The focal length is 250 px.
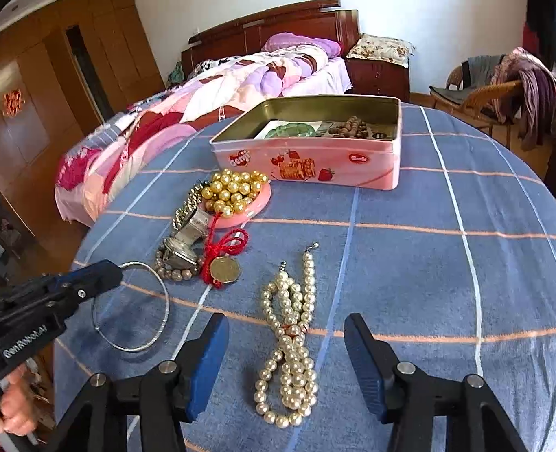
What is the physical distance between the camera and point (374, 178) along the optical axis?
207 millimetres

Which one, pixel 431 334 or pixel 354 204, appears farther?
pixel 354 204

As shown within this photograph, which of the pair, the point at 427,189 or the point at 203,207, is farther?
the point at 203,207

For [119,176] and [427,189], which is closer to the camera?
[427,189]

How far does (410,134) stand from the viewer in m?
0.277

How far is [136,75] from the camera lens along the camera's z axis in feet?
8.250

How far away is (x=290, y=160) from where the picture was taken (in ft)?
0.764

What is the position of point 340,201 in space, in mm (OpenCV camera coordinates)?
(53, -21, 211)

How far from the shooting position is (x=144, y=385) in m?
0.058

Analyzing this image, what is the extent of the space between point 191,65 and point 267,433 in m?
3.218

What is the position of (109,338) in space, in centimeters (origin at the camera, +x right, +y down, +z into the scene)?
(-13.7, 8.5, 15.2)

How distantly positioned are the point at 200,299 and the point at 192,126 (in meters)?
0.627

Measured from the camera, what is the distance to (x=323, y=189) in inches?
8.98

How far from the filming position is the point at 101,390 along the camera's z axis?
0.166 feet

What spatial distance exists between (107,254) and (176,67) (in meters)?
3.299

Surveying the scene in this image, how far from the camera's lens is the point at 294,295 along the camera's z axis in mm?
152

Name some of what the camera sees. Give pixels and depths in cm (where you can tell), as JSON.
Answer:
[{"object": "green bangle", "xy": [291, 129]}, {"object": "red cord", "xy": [224, 250]}, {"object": "tin", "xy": [306, 168], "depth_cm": 23.1}, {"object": "folded pearl necklace", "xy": [289, 339]}]

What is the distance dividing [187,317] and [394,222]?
0.558 ft
